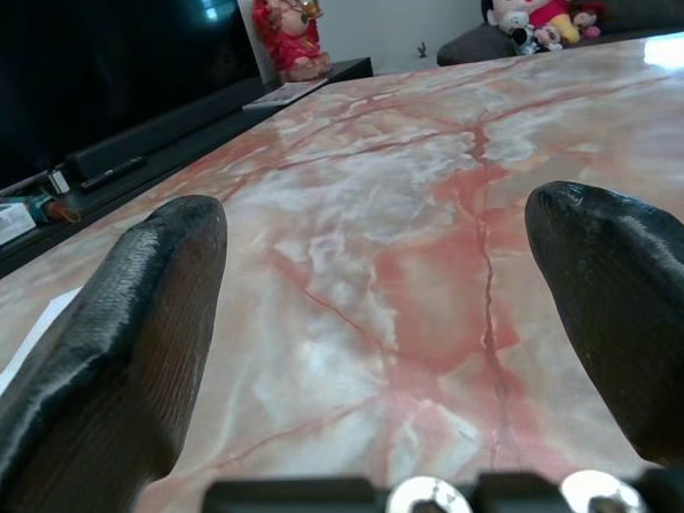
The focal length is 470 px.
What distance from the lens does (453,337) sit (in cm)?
21.0

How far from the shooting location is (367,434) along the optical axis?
18.0 cm

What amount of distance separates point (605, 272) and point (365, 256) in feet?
0.700

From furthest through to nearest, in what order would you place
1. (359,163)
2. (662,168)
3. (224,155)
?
1. (224,155)
2. (359,163)
3. (662,168)

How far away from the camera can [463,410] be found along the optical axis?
0.177m

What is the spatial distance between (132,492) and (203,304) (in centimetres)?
3.0

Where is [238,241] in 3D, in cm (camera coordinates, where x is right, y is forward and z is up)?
(-7.9, 34.9, 1.2)

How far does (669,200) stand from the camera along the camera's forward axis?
25.0 cm

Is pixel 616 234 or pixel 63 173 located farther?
pixel 63 173

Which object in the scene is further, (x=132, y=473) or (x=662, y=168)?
(x=662, y=168)

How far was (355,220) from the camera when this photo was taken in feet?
1.074

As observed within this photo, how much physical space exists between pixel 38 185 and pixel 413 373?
118.5 cm

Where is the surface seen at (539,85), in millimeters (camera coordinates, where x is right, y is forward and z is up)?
(204, 475, 177)

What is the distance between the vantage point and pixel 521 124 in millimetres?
397

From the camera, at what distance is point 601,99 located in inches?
15.79

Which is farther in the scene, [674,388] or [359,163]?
[359,163]

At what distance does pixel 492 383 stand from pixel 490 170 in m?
0.197

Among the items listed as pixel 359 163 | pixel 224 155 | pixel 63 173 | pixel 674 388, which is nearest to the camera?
pixel 674 388

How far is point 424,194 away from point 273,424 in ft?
0.657

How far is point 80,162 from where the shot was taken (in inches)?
42.08

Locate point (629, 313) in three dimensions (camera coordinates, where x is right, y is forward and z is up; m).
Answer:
(0.042, 0.069, -0.008)

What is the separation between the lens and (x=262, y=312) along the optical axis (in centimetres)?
26.2

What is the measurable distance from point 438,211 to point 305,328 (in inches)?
4.89
